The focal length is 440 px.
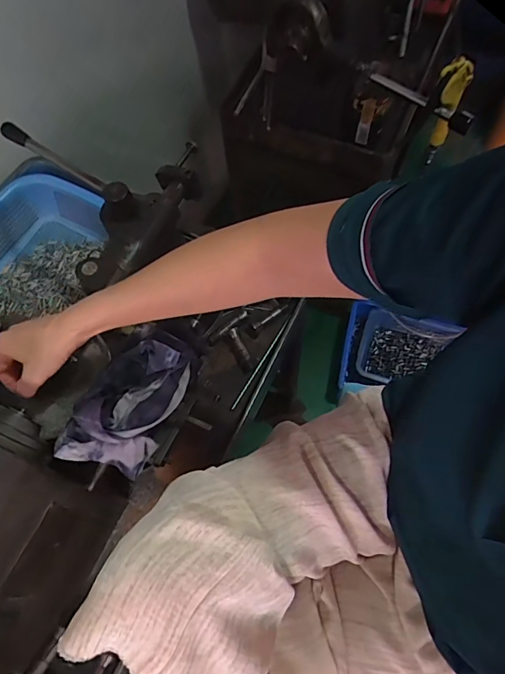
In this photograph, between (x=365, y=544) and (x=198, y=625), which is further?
(x=365, y=544)

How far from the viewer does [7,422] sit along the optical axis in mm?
433

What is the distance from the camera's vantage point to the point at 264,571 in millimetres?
362

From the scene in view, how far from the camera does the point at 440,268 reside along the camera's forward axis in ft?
0.804

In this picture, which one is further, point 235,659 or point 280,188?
point 280,188

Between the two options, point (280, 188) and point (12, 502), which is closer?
point (12, 502)

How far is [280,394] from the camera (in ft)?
4.311

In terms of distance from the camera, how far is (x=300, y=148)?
914mm

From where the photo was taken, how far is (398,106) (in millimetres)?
784

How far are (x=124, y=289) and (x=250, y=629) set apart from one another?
31.5 cm

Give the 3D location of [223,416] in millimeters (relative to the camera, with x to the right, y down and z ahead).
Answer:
(-45, 122, 685)

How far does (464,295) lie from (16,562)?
49.1 cm

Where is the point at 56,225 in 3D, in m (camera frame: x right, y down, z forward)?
(-0.350, -0.200, 0.793)

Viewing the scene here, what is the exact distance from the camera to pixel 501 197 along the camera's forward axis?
0.690 ft

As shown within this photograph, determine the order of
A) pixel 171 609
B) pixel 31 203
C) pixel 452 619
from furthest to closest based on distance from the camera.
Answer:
pixel 31 203
pixel 452 619
pixel 171 609

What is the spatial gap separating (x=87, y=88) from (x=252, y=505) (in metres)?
1.380

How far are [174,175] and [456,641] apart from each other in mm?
581

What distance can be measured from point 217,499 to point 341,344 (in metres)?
0.912

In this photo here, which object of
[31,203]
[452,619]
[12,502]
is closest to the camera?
[452,619]

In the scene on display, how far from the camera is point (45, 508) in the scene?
1.561 ft

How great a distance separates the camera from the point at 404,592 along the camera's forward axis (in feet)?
1.418

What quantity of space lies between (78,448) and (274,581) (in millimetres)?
235

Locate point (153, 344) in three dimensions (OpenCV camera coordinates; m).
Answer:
(-0.105, 0.008, 0.471)
